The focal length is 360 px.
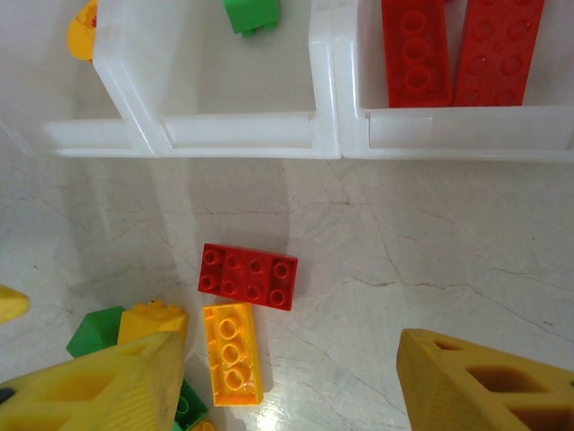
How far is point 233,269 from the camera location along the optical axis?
0.222 m

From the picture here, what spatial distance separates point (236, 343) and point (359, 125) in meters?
0.155

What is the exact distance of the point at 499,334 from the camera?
0.194 meters

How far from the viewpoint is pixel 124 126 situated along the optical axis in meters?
0.223

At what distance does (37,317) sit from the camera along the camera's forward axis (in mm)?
294

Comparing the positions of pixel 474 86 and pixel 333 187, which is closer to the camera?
pixel 474 86

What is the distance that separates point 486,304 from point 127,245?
0.247 m

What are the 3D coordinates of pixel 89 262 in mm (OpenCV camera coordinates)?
(-158, 38, 281)

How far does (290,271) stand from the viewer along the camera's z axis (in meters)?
0.213

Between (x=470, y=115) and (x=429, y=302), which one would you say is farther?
(x=429, y=302)

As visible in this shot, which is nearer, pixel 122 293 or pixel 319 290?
pixel 319 290

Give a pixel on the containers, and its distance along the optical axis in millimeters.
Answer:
(238,134), 204 millimeters

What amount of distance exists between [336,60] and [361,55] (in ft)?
0.051

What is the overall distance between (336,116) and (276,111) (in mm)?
71

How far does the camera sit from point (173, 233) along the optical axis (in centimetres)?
26.0

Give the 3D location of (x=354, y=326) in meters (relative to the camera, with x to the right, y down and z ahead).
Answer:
(0.041, 0.068, 0.217)

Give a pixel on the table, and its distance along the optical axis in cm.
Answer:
[432, 233], 20.8 cm

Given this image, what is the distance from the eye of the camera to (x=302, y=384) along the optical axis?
8.83 inches

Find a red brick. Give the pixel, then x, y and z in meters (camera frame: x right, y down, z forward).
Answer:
(247,276), at (-0.024, 0.038, 0.219)

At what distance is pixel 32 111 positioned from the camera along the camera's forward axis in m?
0.260
